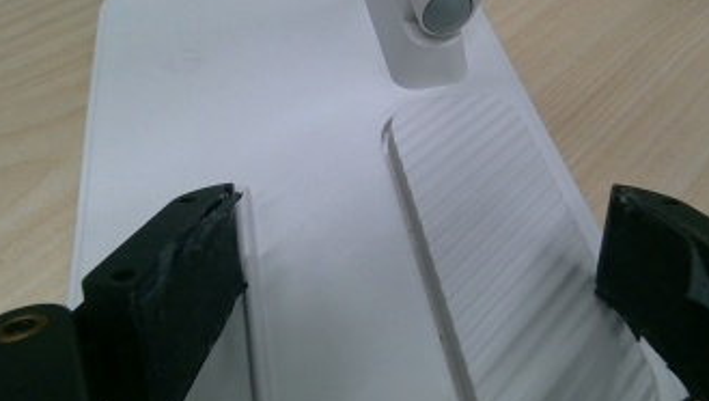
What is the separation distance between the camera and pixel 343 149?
12.7 cm

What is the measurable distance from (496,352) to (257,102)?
3.68 inches

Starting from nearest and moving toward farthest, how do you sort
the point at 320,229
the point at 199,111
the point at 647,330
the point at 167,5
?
the point at 647,330 < the point at 320,229 < the point at 199,111 < the point at 167,5

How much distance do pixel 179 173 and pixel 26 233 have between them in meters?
0.043

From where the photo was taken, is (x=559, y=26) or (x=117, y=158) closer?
(x=117, y=158)

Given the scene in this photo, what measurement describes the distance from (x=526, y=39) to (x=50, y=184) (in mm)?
163

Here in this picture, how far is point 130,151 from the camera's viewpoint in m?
0.126

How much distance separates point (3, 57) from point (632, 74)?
216 mm

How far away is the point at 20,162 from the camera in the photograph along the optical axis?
13.5cm

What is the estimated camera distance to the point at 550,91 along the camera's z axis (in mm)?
158

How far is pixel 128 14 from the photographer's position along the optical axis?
0.164 metres

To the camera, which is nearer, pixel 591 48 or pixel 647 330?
pixel 647 330

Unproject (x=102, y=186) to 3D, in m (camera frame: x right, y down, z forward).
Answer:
(-0.067, -0.004, 0.128)

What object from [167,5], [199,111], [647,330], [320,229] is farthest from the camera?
[167,5]

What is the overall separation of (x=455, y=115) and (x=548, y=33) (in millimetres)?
72

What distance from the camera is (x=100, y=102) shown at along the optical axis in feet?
0.475

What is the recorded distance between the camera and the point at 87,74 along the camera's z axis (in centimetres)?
15.4

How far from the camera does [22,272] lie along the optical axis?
119 mm

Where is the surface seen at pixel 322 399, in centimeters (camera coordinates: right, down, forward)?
(-0.6, 3.8, 9.1)

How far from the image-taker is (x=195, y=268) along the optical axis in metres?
0.077

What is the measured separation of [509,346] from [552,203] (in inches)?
1.52

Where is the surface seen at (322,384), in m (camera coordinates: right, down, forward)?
(-0.006, 0.036, 0.092)

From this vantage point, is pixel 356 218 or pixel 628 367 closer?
pixel 628 367
